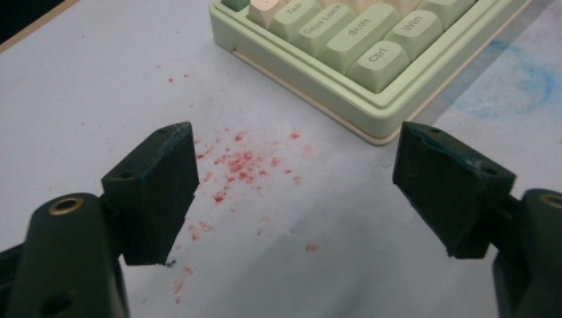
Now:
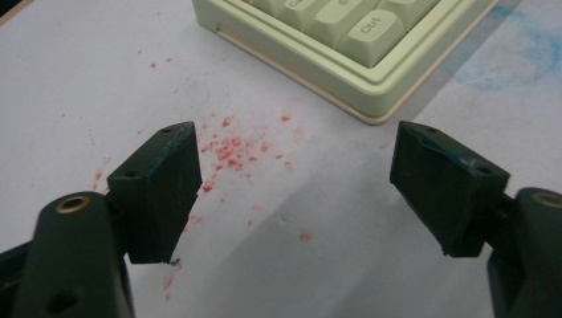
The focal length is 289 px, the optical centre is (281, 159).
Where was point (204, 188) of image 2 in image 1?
[216, 199]
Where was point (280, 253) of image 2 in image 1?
[286, 263]
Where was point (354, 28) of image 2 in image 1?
[363, 56]
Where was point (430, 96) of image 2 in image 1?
[431, 120]
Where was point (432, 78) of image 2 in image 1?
[434, 104]
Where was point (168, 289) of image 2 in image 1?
[178, 293]
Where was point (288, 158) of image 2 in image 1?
[296, 173]
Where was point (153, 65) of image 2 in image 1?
[170, 80]
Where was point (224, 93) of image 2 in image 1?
[238, 109]
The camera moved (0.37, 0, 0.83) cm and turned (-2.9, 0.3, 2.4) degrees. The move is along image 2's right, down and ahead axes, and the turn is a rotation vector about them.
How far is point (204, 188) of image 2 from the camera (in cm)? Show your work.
Match in image 1: (216, 199)
Lens distortion: small
Corrected for the turn = (216, 199) rotated by (2.9, -0.3, -2.4) degrees = (216, 187)
Parallax in x = 216 − 204 = 12 px
Pixels from centre = 216 − 281 = -65 px
Depth = (focal length × move right − pixels from centre × move ahead) ÷ parallax = (289 × 0.37 − (-65) × 0.83) ÷ 12 = (106.93 − (-53.95)) ÷ 12 = 160.88 ÷ 12 = 13.4 cm
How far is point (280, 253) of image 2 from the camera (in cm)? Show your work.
Match in image 1: (286, 263)
Lens distortion: small
Corrected for the turn = (286, 263) rotated by (2.9, -0.3, -2.4) degrees = (288, 246)
Parallax in x = 288 − 280 = 8 px, too small to triangulate
Depth ≈ 11.3 cm
